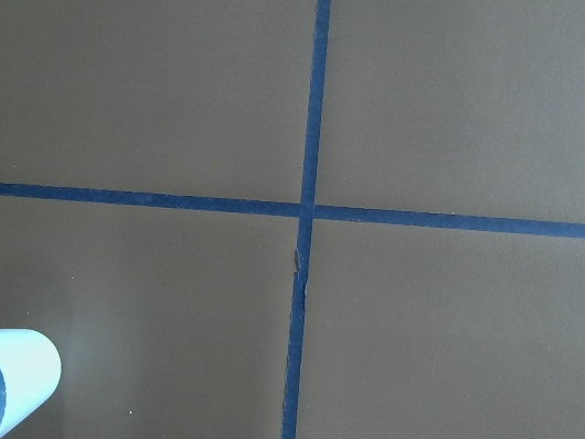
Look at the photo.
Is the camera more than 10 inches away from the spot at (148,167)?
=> Yes
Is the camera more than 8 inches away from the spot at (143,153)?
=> Yes
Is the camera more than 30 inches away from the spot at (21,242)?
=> No
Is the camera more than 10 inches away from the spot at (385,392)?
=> Yes
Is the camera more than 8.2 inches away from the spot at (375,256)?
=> Yes
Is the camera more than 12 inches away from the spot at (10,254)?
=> Yes
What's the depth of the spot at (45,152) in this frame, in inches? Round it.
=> Approximately 15 inches
